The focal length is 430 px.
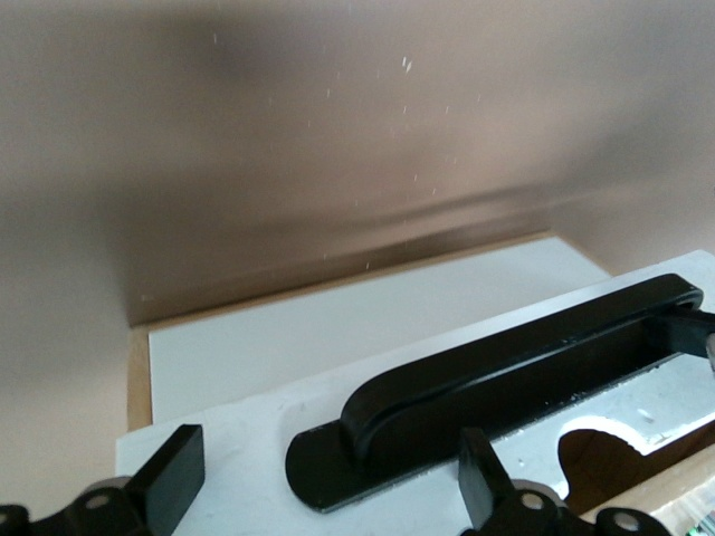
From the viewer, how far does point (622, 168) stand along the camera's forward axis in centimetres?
36.5

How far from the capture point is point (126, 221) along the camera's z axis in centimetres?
22.6

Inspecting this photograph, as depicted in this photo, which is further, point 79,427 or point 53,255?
point 79,427

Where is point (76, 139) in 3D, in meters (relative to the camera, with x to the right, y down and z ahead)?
(-0.128, -0.060, 0.193)

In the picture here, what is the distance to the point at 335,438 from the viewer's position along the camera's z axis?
0.519ft

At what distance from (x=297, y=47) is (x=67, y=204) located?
0.136m

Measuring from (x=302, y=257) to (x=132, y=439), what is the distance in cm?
15.3

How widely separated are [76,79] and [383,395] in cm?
18.2

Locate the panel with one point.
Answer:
(336,334)

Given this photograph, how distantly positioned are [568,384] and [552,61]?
0.209 metres

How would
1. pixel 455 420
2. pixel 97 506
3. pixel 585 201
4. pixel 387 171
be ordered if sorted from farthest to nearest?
pixel 585 201
pixel 387 171
pixel 455 420
pixel 97 506

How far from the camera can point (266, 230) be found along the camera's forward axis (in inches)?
10.42

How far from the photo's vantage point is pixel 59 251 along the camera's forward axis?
0.220 meters

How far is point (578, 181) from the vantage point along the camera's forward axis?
13.91 inches

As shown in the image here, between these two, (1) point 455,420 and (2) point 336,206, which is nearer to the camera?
(1) point 455,420

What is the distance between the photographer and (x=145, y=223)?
0.759ft

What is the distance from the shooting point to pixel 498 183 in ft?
1.053

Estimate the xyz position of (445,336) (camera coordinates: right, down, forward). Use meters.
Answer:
(0.040, 0.031, 0.208)
